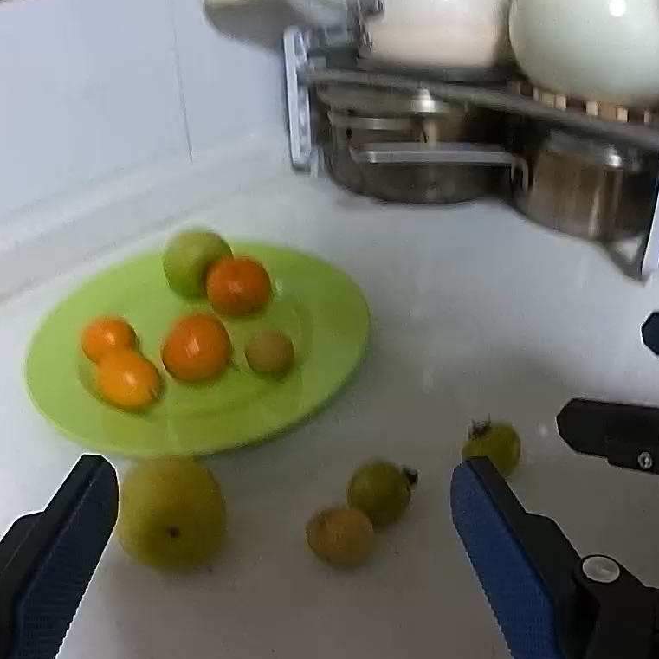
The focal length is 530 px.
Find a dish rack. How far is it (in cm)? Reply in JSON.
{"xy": [316, 60], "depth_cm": 52.9}
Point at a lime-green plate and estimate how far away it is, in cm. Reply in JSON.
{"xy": [316, 306], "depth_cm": 35.6}
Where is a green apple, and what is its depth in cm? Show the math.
Location: (191, 252)
Endpoints: (173, 288), (211, 231)
Apparent size = √((211 - 173)² + (288 - 231)²) = 69 px
Real size ≈ 4.8 cm
Depth = focal length · real size / apparent size = 530 · 4.8 / 69 = 36.9 cm
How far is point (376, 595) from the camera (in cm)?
19.8
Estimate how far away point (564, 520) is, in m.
0.21
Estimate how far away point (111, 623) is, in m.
0.19
